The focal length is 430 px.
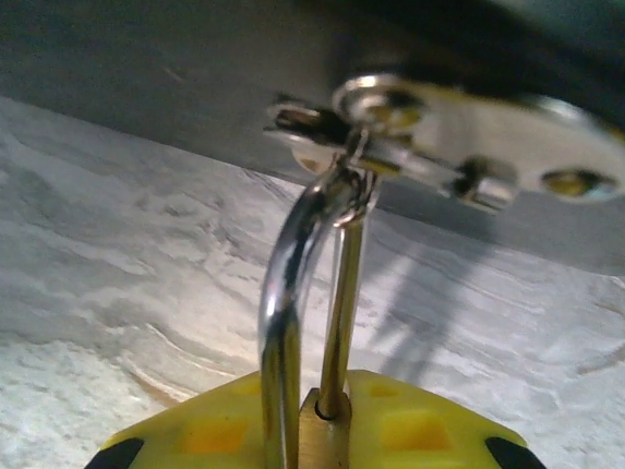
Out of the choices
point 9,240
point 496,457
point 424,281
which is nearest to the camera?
point 496,457

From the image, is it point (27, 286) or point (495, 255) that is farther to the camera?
point (495, 255)

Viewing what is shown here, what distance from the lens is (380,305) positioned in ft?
0.375

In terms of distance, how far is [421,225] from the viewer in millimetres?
116

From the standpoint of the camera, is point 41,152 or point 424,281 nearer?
point 41,152

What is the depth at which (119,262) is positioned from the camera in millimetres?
93

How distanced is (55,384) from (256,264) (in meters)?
0.051

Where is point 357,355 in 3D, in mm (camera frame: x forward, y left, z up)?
(113, -12, -32)

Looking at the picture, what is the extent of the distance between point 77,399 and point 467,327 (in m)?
0.101

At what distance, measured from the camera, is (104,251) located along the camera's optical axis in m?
0.092

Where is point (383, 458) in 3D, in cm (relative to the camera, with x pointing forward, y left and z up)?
(5.8, -1.0, -3.1)

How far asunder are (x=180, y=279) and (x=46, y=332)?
1.17 inches

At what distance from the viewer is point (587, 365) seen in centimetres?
13.9

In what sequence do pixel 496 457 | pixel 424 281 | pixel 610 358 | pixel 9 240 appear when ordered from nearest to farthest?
pixel 496 457 → pixel 9 240 → pixel 424 281 → pixel 610 358

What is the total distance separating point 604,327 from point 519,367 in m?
0.035

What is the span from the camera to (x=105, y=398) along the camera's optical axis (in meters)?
0.094

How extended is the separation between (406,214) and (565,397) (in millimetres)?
85

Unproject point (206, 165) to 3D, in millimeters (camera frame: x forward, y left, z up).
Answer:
(98, 24, 16)

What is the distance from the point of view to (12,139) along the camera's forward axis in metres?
0.085

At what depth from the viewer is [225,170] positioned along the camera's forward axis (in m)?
0.099

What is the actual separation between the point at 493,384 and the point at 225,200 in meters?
0.095

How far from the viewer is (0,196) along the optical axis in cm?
8.5
